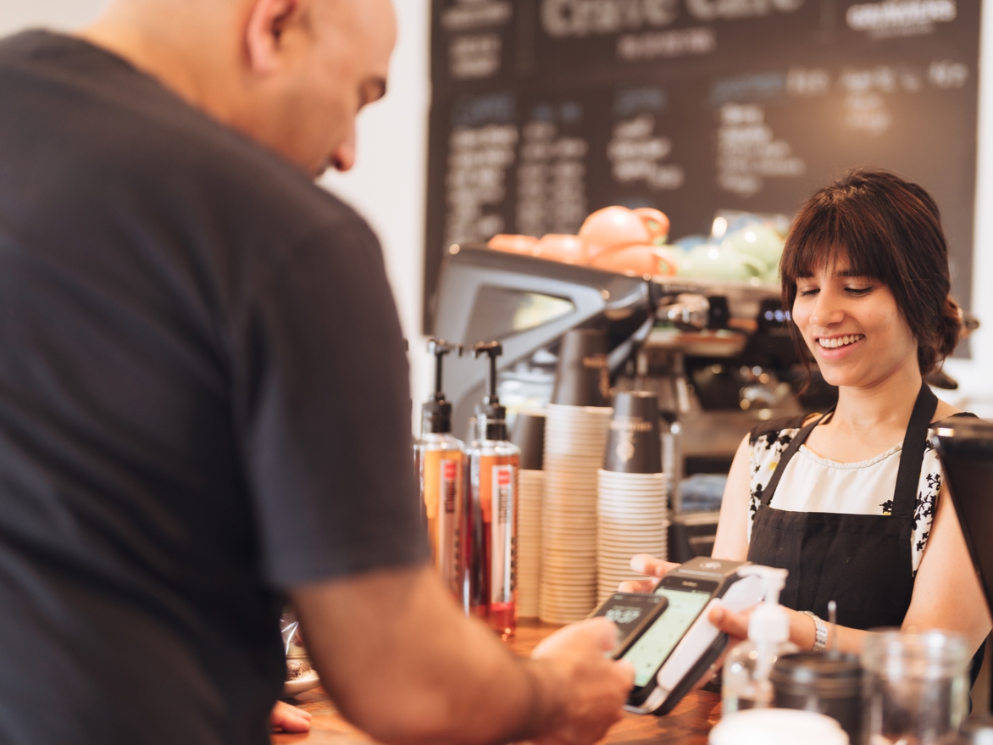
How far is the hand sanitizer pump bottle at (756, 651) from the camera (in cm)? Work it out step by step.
Endpoints: (774, 567), (751, 708)
Real size ≈ 13.4 cm
Size in pixels = √((774 - 751)² + (708 - 567)²) = 143 px
Focal length ≈ 1180 px
Depth = focal length × real size / size in pixels = 1180 × 13.4 / 143 = 110.6 cm
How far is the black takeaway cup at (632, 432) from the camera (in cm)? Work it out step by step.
Endpoints: (632, 391), (632, 473)
Real size ≈ 12.9 cm
Size in pixels = 473 - 391 = 82 px
Depth = focal length × real size / size in pixels = 1180 × 12.9 / 82 = 185.6 cm
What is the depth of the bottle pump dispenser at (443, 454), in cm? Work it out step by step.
Endpoints: (448, 341), (448, 589)
Real size ≈ 36.4 cm
Size in pixels = 589 - 341 = 248 px
Depth = focal length × real size / size in pixels = 1180 × 36.4 / 248 = 173.2 cm
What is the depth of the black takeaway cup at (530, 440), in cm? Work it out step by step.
Endpoints: (528, 410), (525, 469)
Real size ≈ 10.2 cm
Size in pixels = √((528 - 525)² + (469 - 410)²) = 59 px
Depth = focal length × real size / size in pixels = 1180 × 10.2 / 59 = 204.0 cm
